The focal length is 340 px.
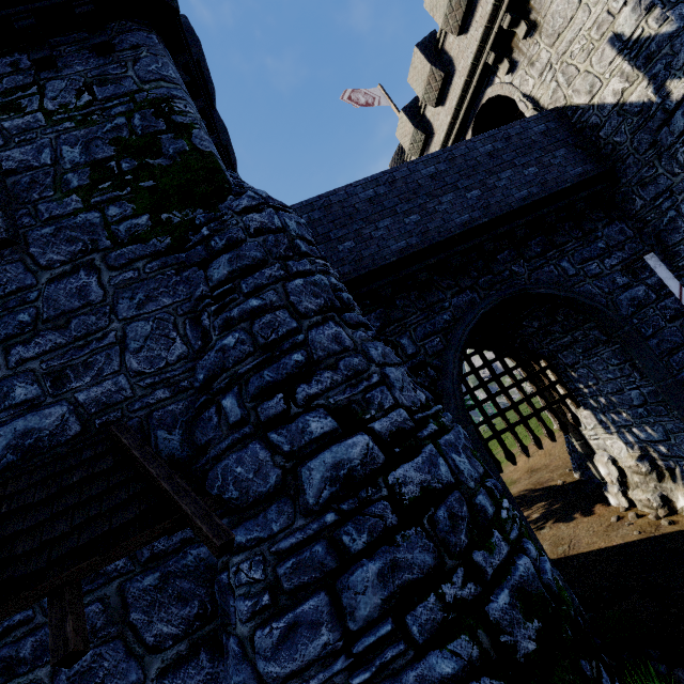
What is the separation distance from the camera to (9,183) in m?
5.23

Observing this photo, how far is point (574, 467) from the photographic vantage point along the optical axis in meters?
14.3

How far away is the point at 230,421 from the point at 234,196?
368 centimetres

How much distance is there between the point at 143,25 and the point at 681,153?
11890 mm

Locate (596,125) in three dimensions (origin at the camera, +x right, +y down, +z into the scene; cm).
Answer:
(703, -597, 943)

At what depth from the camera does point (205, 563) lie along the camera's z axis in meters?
3.80

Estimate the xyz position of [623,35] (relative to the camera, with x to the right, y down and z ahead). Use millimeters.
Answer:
(6684, -7267, 8117)

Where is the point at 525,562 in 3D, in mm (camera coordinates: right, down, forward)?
(1896, 2283, 3537)

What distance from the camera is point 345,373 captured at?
4188 mm

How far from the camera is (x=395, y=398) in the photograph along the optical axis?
4.22 metres

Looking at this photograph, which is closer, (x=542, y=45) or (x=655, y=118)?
(x=655, y=118)

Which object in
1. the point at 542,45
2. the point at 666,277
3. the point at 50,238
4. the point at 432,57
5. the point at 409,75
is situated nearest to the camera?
the point at 50,238

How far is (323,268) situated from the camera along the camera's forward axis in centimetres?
519

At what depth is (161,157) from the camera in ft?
18.1

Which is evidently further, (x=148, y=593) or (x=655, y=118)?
(x=655, y=118)

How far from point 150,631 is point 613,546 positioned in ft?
36.3

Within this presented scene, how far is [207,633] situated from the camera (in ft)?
11.8

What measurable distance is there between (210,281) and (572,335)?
980cm

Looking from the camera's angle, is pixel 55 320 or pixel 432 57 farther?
pixel 432 57

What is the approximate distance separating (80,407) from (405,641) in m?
4.41

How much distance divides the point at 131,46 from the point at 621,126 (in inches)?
451

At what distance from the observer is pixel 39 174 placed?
209 inches

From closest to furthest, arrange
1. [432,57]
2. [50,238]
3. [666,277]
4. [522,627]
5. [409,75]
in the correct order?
[522,627], [50,238], [666,277], [432,57], [409,75]
